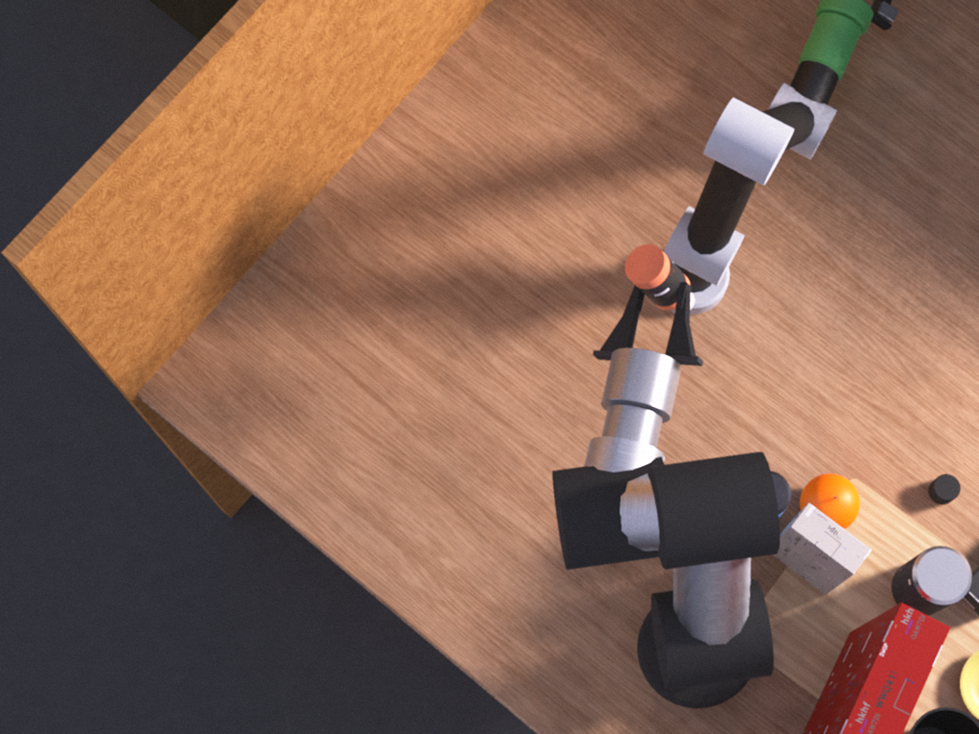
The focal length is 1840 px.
The bottle @ (656,276) lies at roughly 1.9 m from the camera.
The vector from the cylinder @ (944,489) to the surface at (666,573) has a length of 0.3 m.
The cylinder @ (944,489) has a depth from the camera of 2.2 m.
The range from the camera to the can @ (932,580) is 2.0 m.
The camera is separated from the box @ (820,550) by 2.0 m.
The camera depth at the surface at (861,511) is 2.2 m.
The camera sees the surface at (742,522) at a depth of 1.8 m.
